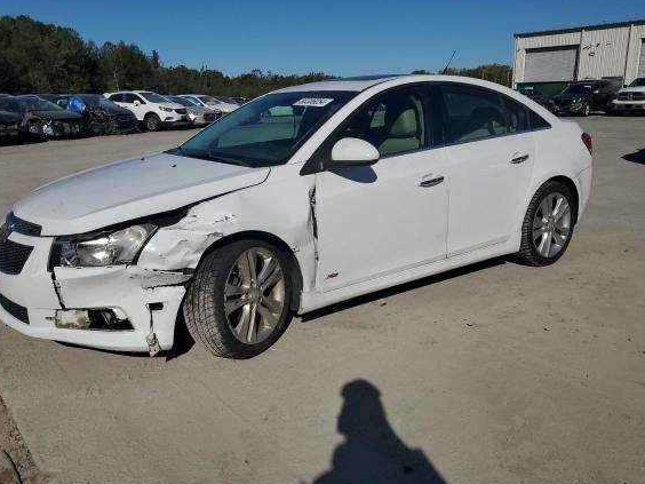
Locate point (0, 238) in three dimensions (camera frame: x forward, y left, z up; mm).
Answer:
(3380, 1940, 21)

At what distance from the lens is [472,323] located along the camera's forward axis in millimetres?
3896

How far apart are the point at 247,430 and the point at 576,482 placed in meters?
1.46

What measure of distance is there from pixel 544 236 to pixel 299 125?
240 centimetres

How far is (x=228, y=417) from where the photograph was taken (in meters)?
2.88

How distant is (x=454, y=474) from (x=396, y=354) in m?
1.07

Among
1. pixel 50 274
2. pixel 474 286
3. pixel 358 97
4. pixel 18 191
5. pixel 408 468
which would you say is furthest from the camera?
pixel 18 191

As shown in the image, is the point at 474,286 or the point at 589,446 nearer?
the point at 589,446

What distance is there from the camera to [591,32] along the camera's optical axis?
43.1 m

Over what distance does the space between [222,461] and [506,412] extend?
4.61 ft

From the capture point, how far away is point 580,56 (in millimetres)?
44163

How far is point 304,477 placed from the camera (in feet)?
8.06

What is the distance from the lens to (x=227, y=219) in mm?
3122

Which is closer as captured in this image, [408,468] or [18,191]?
[408,468]

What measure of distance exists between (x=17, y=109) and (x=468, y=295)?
2006 centimetres

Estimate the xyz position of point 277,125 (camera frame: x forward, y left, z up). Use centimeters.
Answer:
(411, 33, 85)

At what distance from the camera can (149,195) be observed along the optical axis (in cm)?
311

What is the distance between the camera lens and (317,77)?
209 ft

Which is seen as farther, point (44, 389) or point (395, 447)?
point (44, 389)

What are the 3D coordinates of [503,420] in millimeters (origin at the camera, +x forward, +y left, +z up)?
(2821, -881, -868)

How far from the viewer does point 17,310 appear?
3.18 metres

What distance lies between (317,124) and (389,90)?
68 cm

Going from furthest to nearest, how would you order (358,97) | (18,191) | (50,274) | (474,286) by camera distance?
(18,191) > (474,286) > (358,97) > (50,274)
